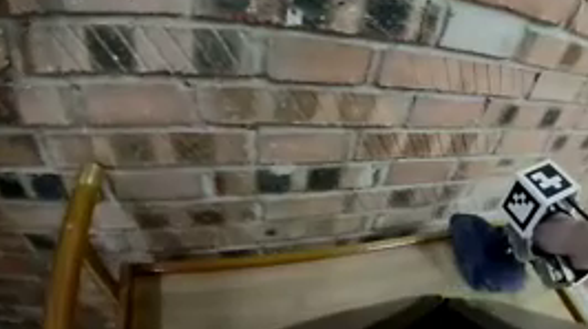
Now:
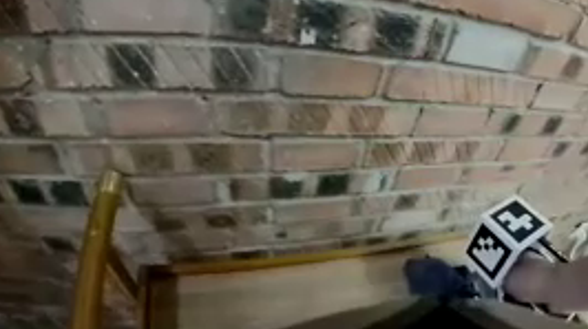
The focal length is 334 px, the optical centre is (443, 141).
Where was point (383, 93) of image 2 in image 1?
[374, 80]
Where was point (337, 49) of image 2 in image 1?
[325, 31]
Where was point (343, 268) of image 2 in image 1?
[336, 267]
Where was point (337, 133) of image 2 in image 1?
[326, 123]
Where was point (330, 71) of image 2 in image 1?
[318, 55]
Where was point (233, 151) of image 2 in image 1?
[217, 141]
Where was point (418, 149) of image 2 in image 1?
[412, 140]
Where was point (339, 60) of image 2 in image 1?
[327, 43]
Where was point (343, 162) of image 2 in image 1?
[333, 154]
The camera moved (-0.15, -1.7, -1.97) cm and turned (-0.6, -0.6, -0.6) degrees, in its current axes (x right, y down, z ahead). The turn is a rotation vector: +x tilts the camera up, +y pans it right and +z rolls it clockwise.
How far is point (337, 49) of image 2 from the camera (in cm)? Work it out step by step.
In image 1: (325, 31)
Lens distortion: too large to triangulate
Estimated depth ~ 32.6 cm
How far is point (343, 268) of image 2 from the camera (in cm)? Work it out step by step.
In image 1: (336, 267)
Lens distortion: too large to triangulate
Estimated depth ~ 46.7 cm
